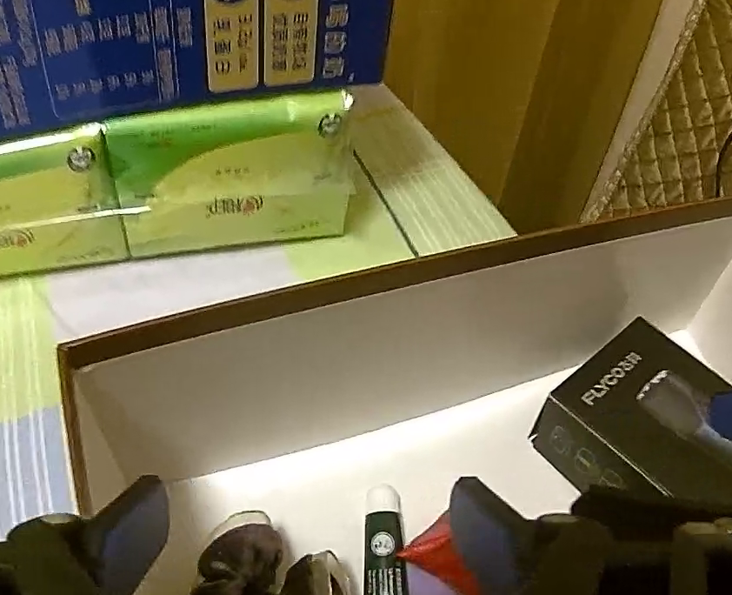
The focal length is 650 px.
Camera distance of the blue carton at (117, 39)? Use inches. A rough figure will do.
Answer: 11 inches
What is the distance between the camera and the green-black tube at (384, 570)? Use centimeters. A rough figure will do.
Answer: 25 centimeters
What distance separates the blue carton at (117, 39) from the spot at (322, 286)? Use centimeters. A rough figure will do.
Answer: 16 centimeters
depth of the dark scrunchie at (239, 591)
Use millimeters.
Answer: 226 millimeters
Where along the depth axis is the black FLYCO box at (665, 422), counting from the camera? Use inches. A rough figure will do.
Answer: 11 inches
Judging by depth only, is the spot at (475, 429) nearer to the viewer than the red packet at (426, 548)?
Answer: nope
